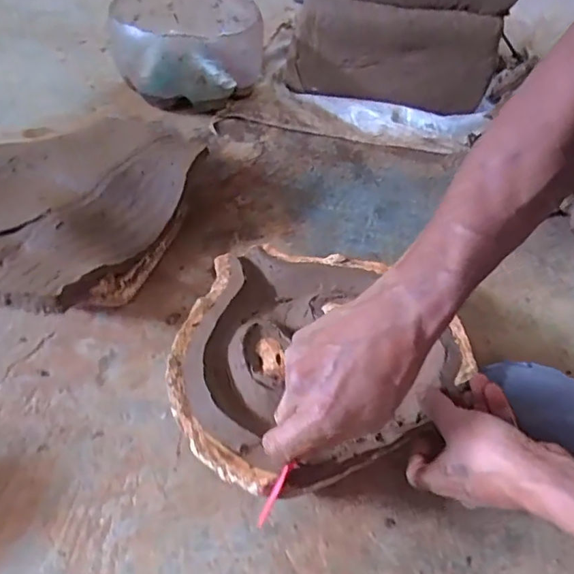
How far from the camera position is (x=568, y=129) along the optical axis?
364mm

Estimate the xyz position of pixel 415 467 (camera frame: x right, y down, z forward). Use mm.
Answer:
(114, 160, 473)

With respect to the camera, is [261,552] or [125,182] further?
[125,182]

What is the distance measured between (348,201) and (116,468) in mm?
464

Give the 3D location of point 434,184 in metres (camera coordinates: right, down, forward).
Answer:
(0.218, -0.151, 0.798)

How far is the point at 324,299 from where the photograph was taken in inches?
21.66

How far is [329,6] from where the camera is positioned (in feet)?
2.654

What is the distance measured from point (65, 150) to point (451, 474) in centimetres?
58.3

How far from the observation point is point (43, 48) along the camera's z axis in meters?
1.019

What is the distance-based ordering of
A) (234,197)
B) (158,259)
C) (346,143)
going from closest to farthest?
1. (158,259)
2. (234,197)
3. (346,143)

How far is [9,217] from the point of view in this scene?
58.8 centimetres

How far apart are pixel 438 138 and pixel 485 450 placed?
0.613m

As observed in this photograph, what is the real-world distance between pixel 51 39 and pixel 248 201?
0.593 meters

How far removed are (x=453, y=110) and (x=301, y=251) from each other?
1.330 feet

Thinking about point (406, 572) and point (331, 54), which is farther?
point (331, 54)

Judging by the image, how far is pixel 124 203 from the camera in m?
0.632

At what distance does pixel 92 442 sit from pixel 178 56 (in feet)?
1.860

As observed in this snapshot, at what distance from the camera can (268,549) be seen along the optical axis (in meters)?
0.444

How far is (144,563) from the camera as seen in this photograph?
1.412 ft

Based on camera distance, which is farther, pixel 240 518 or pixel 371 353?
pixel 240 518

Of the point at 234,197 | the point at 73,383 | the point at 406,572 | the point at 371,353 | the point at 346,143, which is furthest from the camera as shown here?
the point at 346,143

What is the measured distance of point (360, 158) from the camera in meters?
0.829

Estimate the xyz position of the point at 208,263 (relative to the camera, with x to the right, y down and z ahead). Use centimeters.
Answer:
(-9.5, -2.9, 65.8)
